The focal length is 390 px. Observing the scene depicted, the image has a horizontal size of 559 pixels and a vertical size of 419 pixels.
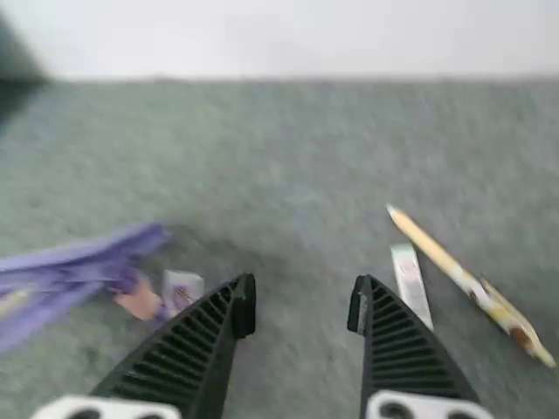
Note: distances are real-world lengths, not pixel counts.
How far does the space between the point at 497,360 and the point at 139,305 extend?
250 mm

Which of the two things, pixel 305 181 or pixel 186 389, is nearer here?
pixel 186 389

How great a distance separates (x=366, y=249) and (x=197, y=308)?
0.699 feet

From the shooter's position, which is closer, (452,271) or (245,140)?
(452,271)

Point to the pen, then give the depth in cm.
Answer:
(454,271), 27.3 cm

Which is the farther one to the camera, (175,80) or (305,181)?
(175,80)

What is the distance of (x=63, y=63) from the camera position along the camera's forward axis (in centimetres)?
49.3

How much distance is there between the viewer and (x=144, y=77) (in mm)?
467

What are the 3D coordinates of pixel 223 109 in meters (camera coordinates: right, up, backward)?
(-0.068, 0.106, -0.414)

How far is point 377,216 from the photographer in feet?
1.030

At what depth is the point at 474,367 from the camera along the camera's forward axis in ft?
0.806

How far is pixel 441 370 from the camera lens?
8.4 centimetres

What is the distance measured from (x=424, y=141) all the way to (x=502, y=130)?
6.6cm

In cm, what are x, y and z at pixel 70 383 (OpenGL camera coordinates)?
(-15.6, -12.5, -28.3)

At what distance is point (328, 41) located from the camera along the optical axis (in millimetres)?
392

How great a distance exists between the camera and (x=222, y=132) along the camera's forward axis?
39.5cm

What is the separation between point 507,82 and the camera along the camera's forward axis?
0.370m

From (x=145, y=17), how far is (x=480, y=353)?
1.414 ft
